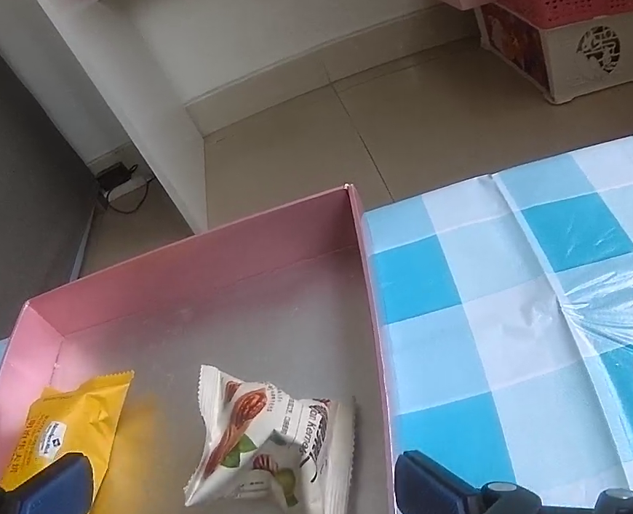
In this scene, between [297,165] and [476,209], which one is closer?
[476,209]

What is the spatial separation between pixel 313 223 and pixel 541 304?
142 millimetres

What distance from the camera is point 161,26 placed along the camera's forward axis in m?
1.085

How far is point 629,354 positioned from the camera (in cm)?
23.1

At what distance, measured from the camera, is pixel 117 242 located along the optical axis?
105.5 cm

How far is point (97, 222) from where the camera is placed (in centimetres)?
113.7

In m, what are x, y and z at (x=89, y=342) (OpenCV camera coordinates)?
(-0.166, 0.060, 0.370)

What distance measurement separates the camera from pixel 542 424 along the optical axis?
0.224 meters

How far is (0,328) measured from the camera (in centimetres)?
69.4

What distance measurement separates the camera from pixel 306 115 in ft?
3.844

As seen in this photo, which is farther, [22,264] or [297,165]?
[297,165]

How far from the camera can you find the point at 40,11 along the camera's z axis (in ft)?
3.134

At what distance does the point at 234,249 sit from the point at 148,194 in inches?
35.08

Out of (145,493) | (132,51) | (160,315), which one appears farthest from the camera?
(132,51)

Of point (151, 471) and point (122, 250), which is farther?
point (122, 250)

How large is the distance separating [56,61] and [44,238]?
42.4 centimetres

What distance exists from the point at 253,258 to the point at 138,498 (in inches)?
6.44

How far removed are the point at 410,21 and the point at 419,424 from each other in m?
1.139

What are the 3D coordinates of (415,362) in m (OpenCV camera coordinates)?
(0.051, 0.053, 0.271)

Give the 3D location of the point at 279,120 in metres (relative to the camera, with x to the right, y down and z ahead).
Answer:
(-0.077, -0.309, 1.196)

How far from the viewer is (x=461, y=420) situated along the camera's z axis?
9.44 inches

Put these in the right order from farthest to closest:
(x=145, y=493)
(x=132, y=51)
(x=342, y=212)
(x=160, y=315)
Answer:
(x=132, y=51) > (x=160, y=315) > (x=342, y=212) > (x=145, y=493)

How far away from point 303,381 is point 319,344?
2.4 cm
